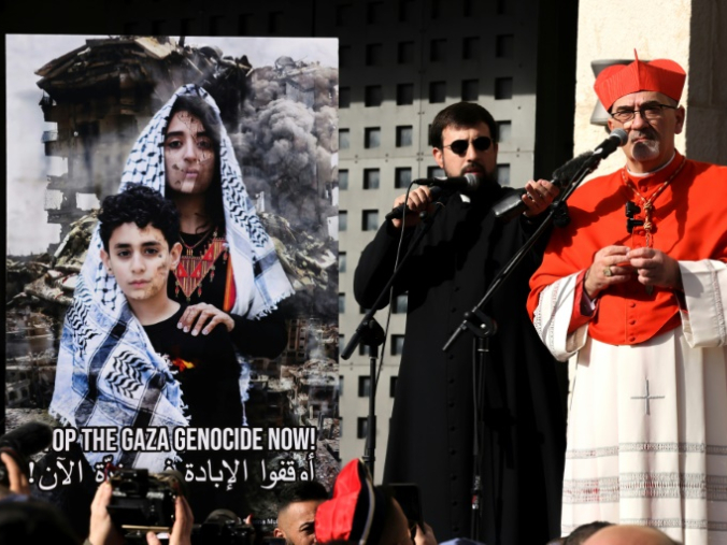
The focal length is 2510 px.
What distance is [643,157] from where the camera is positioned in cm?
869

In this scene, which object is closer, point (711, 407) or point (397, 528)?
point (397, 528)

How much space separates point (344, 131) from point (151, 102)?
3281mm

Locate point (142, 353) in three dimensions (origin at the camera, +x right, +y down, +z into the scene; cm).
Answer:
(-105, 38, 1196)

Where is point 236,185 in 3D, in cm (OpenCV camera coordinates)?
(-61, -42, 1208)

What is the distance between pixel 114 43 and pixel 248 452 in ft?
6.78

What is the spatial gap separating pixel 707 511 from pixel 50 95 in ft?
16.2

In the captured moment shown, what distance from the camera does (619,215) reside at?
8.95 m

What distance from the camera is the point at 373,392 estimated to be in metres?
9.43

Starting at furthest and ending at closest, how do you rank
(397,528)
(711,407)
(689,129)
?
1. (689,129)
2. (711,407)
3. (397,528)

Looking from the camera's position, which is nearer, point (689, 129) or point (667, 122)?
point (667, 122)

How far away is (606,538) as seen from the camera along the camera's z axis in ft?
19.0

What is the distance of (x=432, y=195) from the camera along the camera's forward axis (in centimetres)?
932

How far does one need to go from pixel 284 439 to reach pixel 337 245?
3.19 ft

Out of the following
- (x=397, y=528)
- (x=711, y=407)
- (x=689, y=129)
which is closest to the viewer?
(x=397, y=528)

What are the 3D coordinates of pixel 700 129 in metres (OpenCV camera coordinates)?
(1.59, -0.67, 11.84)

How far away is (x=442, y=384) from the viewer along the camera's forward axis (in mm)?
9762

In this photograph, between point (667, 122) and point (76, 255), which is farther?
point (76, 255)

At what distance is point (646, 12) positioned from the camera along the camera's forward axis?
12017 millimetres

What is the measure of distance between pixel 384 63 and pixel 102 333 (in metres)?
3.69

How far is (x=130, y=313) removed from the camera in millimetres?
11973

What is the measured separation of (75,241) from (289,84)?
1.28m

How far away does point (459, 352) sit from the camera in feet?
32.0
